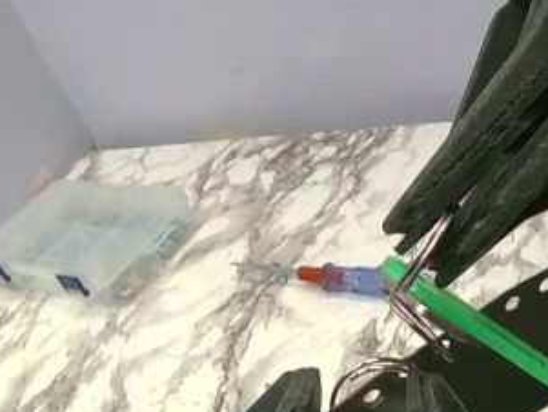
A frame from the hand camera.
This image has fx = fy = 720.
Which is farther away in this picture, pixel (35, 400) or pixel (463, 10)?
pixel (463, 10)
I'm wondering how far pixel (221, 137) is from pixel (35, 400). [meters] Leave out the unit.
0.425
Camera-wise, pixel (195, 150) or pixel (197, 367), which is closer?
pixel (197, 367)
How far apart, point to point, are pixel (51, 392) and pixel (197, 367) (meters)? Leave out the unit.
0.134
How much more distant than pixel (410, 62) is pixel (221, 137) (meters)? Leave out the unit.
0.162
